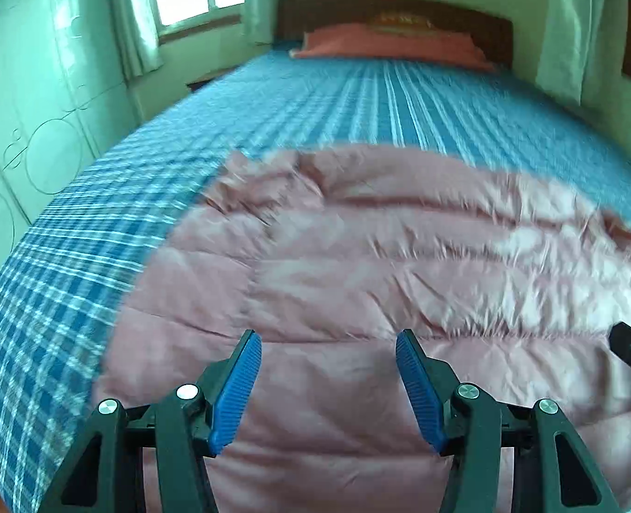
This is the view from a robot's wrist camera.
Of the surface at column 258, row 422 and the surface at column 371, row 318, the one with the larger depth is the surface at column 371, row 318.
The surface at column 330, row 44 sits 1179 millimetres from the camera.
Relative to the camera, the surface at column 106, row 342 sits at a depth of 197 millimetres.
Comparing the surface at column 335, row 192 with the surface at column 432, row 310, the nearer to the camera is the surface at column 432, row 310.
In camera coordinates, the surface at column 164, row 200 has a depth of 333 millimetres.
